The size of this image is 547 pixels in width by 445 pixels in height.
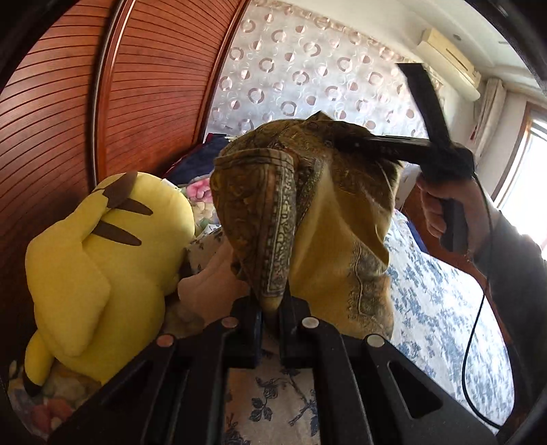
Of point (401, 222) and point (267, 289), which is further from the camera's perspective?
point (401, 222)

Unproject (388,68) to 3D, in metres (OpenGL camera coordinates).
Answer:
(1.071, 1.456, -1.280)

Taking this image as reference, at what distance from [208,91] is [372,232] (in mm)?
1042

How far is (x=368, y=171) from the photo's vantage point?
17.6 cm

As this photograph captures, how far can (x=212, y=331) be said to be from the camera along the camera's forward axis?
0.230 ft

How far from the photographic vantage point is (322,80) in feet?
4.871

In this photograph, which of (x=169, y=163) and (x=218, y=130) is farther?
(x=218, y=130)

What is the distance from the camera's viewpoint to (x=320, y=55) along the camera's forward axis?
1338 millimetres

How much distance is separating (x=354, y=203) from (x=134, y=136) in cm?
62.8

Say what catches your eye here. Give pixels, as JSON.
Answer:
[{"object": "scarf", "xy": [308, 212]}, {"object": "bed", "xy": [444, 308]}, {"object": "wardrobe doors", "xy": [103, 103]}]

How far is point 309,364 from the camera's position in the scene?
0.208 ft

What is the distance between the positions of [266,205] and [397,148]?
14.8 centimetres

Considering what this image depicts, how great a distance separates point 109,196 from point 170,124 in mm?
579

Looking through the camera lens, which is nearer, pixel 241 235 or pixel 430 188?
pixel 241 235

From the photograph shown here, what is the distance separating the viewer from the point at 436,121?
5.05 inches

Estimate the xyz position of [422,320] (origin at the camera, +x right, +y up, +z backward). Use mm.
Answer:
(185, -115, -190)

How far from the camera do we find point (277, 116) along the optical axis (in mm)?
1727

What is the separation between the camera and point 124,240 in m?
0.246
